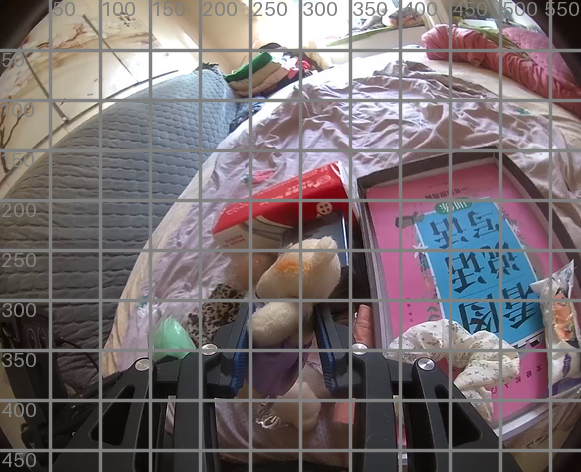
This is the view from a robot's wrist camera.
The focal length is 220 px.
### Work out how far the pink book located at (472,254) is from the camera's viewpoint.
16.3 cm

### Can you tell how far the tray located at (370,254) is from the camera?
19.9 cm

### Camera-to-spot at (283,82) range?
144.5 cm

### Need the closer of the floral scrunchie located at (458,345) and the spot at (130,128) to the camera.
the floral scrunchie located at (458,345)

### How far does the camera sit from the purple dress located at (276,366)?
9.5 cm

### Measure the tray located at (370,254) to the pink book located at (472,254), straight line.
11.0 cm

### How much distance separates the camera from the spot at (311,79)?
117.6 cm

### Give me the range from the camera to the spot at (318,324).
9.7 cm

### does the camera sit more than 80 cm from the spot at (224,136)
yes

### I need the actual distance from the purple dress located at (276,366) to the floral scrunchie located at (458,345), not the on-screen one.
12.7 cm

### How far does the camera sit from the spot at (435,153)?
26.1 cm

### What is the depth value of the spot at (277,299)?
11.0 cm

